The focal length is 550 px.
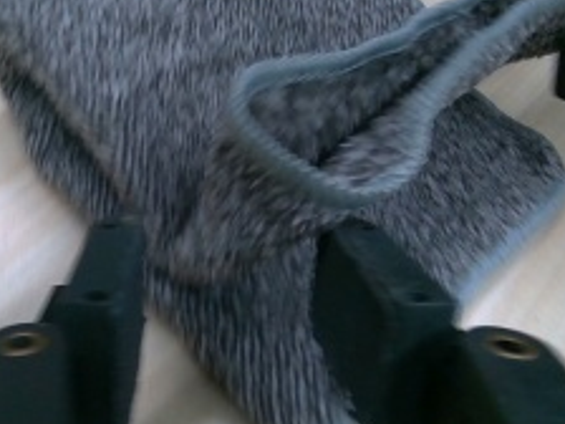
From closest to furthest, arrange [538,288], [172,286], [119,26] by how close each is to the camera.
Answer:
[172,286]
[119,26]
[538,288]

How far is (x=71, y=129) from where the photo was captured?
14.2 cm

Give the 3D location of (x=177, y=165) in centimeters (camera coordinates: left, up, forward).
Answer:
(2.7, 1.2, 14.0)

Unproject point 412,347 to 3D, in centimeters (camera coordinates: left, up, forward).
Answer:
(-1.7, -1.9, 7.8)

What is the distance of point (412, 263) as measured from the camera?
90 mm

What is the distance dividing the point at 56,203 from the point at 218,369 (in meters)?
0.06

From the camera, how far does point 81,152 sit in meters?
0.14

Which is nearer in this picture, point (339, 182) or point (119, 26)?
point (339, 182)

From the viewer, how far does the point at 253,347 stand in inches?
4.98

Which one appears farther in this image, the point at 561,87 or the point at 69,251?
the point at 561,87

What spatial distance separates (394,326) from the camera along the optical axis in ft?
0.26

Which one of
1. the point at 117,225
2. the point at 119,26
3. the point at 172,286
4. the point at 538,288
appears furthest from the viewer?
the point at 538,288

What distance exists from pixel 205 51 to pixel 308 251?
0.237ft

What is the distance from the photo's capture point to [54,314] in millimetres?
71

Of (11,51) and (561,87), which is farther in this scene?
(561,87)

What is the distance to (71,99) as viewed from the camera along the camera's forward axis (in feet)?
0.44

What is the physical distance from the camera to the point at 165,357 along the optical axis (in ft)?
0.43

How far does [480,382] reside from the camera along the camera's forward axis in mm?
68

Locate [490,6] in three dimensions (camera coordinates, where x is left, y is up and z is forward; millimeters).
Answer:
(-51, 51, 149)

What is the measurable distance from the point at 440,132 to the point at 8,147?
0.14 meters

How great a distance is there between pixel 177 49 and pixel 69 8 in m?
0.03
